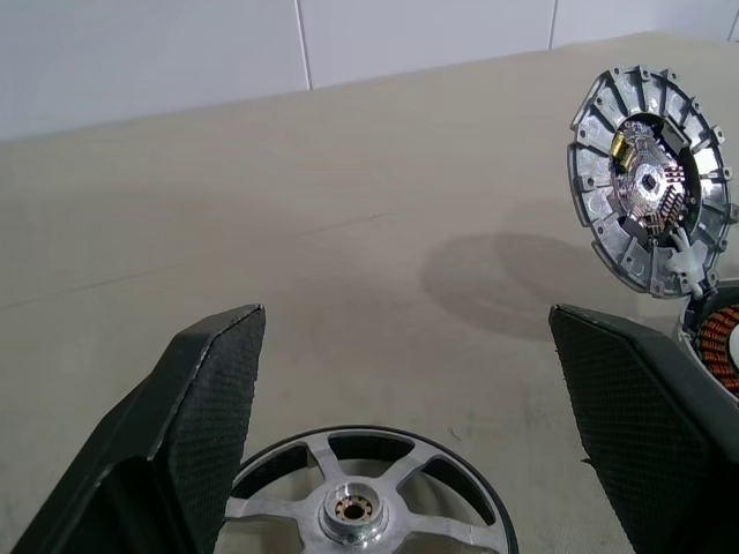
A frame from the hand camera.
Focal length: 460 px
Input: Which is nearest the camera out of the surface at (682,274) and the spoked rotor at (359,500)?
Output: Should be the spoked rotor at (359,500).
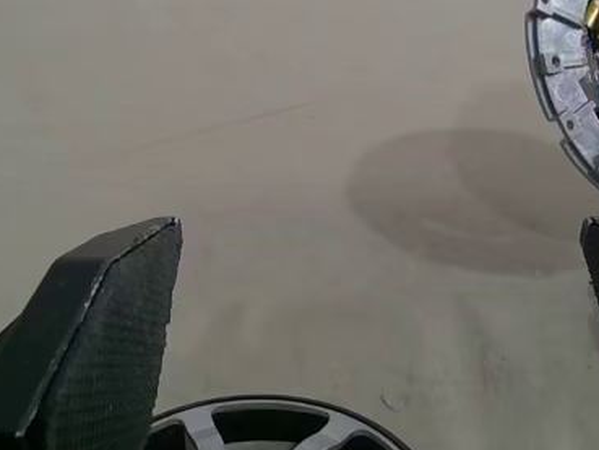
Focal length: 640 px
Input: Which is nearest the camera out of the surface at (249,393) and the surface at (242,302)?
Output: Should be the surface at (249,393).
